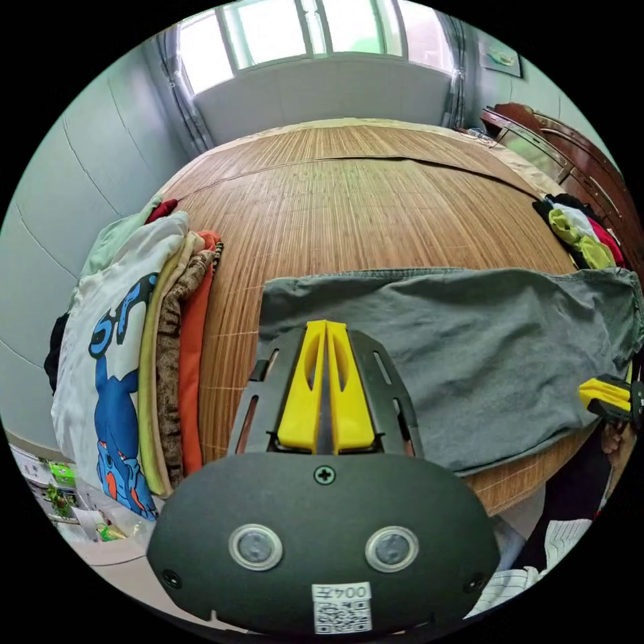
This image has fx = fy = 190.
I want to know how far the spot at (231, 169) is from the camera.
~21.3 inches
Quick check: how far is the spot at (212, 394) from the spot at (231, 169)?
~32.1 inches
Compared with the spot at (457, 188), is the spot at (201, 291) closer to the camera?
Yes
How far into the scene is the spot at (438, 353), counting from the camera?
~7.8 inches
